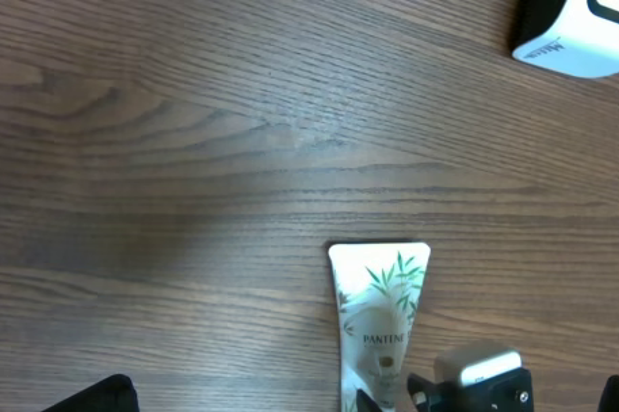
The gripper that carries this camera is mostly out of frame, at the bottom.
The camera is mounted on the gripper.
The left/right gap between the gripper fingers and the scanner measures 6.0 inches to the right.
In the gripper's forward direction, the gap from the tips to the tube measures 8.6 inches.
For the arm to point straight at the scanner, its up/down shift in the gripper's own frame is 3.1 inches up.
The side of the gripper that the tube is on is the right.
